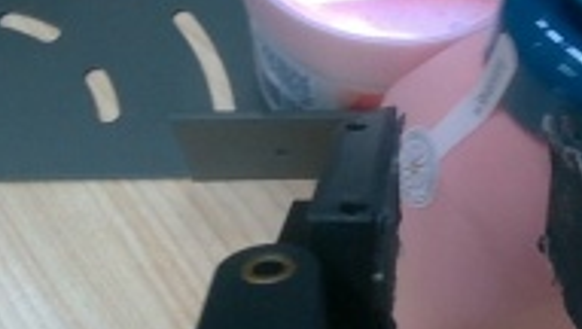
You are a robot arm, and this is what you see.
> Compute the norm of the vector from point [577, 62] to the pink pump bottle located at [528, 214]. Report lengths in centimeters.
About 4.5 centimeters, straight-line.
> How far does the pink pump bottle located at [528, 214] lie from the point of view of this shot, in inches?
It's about 5.3 inches away.
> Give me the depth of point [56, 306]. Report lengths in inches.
Roughly 8.7 inches.
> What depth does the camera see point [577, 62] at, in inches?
Close to 3.9 inches.
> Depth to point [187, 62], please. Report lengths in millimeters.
Somewhere near 262 millimeters.
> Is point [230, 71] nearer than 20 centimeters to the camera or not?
no
